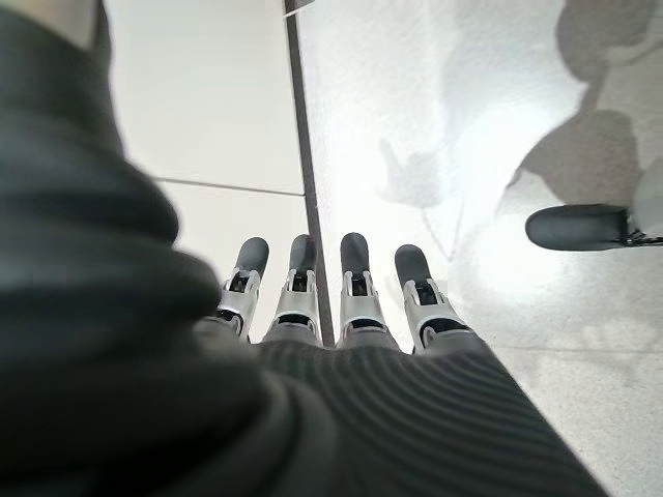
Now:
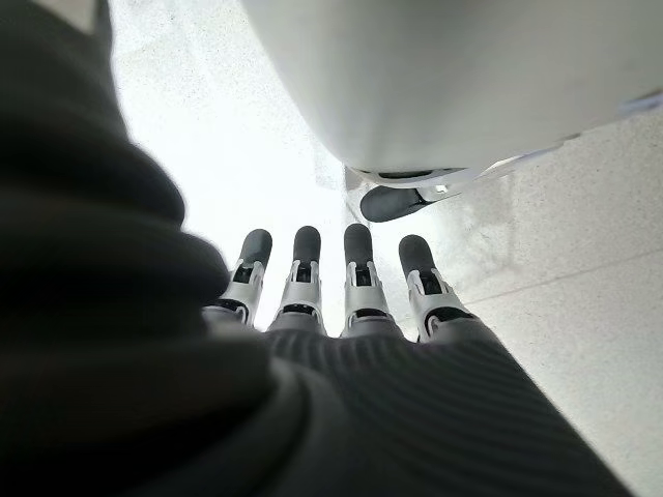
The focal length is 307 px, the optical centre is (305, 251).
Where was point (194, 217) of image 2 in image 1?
[361, 155]
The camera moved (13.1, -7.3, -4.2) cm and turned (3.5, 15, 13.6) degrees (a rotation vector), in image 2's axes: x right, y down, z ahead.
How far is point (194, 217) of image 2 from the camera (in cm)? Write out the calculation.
Same point in image 1: (361, 155)
Lens distortion: small
Corrected for the turn = (361, 155) rotated by (-3.5, -15, -13.6) degrees = (259, 175)
Shift in x = 259 - 194 = 65 px
Pixels from centre = 259 - 305 = -46 px
Depth = (focal length * move right - pixels from centre * move ahead) / shift = (307 * 13.1 - (-46) * (-4.2)) / 65 = (4021.7 - 193.2) / 65 = 3828.5 / 65 = 58.9 cm
